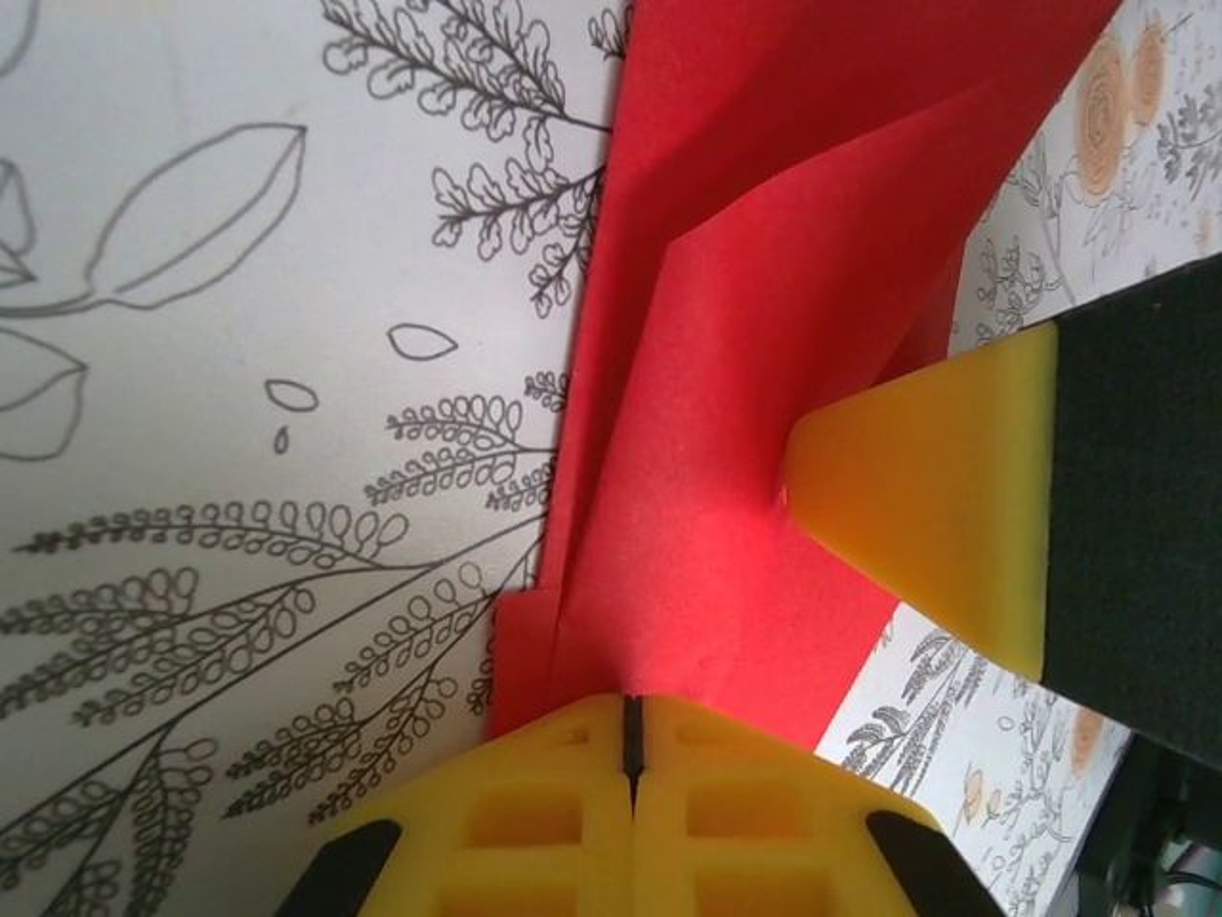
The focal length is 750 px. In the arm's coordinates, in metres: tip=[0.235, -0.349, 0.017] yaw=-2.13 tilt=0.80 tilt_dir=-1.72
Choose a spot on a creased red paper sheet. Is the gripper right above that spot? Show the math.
Creased red paper sheet: at (812, 153)
Going straight down, the gripper lands at: (613, 722)
Offset right in the picture ≈ 0.032 m
Offset up in the picture ≈ 0.073 m
Picture right, in the arm's axes = (cos(yaw), sin(yaw)) = (cos(-2.13), sin(-2.13)) = (-0.531, -0.848)
Picture up, in the arm's axes = (-sin(yaw), cos(yaw)) = (0.848, -0.531)
Move = offset right × picture right + offset up × picture up = 0.032 × (-0.531, -0.848) + 0.073 × (0.848, -0.531) = (0.045, -0.066) m
Target = tip + move = (0.235, -0.349) + (0.045, -0.066) = (0.280, -0.415) m
Distance to move = √(0.045² + (-0.066)²) = 0.080 m
Lined up (within 0.02 m)? 0.080 ≥ 0.02, so no
